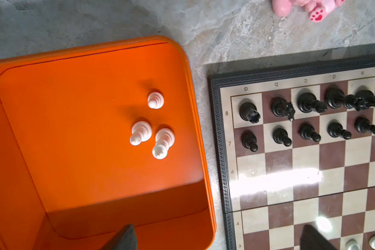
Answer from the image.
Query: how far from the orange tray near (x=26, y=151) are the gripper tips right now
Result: Distance is 0.224 metres.
